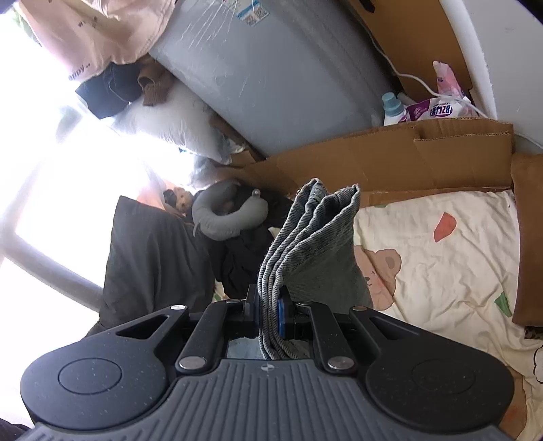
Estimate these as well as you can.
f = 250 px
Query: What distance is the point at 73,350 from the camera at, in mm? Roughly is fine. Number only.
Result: 49
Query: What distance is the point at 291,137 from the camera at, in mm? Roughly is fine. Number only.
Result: 772
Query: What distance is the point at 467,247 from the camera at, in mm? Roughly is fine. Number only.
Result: 456
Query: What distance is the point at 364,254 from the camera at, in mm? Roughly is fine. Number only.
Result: 656
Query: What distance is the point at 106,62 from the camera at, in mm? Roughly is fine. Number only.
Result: 509
